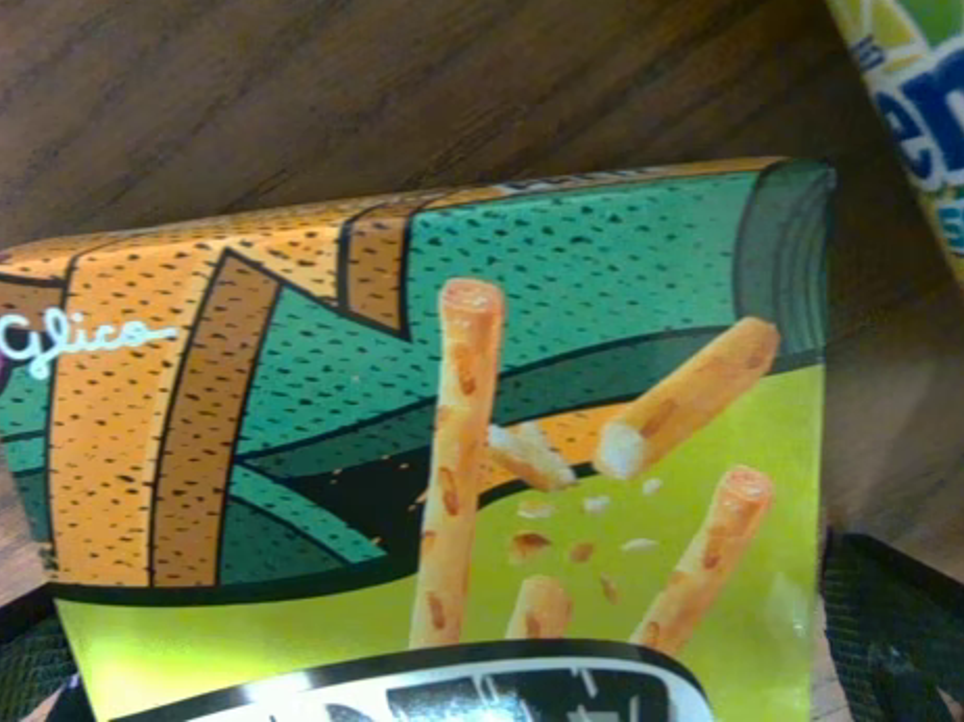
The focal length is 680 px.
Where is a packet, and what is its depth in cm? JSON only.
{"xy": [412, 426], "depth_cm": 6.7}
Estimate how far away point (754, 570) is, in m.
0.072
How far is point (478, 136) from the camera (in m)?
0.081
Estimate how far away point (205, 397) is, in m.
0.067
